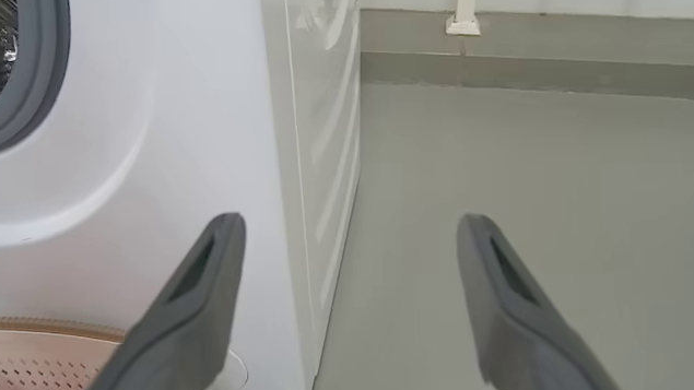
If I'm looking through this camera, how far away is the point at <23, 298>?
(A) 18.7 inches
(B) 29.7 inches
A

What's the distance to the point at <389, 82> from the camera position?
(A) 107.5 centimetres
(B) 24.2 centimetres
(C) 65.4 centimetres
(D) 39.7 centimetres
A

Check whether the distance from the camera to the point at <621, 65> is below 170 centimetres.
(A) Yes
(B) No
A

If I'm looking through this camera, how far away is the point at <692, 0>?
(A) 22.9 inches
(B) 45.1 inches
B

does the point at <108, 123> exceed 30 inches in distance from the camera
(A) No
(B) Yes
A

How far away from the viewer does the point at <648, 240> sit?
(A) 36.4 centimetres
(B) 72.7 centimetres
B

